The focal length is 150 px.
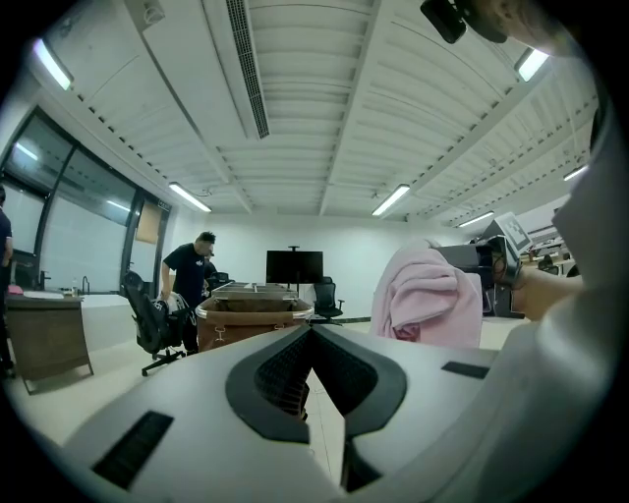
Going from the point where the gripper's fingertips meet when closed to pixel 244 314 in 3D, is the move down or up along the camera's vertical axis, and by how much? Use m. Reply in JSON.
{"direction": "down", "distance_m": 0.153}

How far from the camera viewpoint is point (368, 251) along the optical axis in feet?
12.55

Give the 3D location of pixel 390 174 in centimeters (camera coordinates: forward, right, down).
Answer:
(241.5, 145.7, -140.3)

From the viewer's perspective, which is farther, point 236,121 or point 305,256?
point 305,256

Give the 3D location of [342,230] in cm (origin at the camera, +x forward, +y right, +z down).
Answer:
(388.7, 79.4, -50.5)

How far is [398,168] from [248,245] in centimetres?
371.2

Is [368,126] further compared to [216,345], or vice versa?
[368,126]

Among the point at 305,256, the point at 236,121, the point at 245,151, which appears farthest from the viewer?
the point at 305,256

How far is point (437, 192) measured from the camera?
271.2cm

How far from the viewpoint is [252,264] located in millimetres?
3540

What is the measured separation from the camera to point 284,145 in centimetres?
187.2

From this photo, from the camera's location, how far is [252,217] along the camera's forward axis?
3767mm

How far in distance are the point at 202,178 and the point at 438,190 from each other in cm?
505.1

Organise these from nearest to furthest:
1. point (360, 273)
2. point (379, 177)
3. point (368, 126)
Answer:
1. point (368, 126)
2. point (379, 177)
3. point (360, 273)

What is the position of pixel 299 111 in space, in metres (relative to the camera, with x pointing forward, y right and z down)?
(1.342, -0.155, -1.595)

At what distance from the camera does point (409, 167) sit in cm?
215.0

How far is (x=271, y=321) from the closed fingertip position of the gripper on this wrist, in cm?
40.7

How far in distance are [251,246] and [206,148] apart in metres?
2.46

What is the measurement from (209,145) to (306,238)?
280.3 centimetres

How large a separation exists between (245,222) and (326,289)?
2722 millimetres

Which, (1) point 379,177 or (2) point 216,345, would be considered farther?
(1) point 379,177

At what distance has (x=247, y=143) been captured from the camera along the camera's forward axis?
1.78m

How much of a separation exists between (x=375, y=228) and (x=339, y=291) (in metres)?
2.02

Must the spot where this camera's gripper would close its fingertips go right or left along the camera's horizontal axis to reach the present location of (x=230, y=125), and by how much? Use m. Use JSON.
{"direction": "left", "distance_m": 0.856}

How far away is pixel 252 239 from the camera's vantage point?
11.995 ft

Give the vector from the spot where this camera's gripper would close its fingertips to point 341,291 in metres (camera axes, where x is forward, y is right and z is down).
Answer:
(3.487, 0.713, 1.004)

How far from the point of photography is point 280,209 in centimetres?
388.3
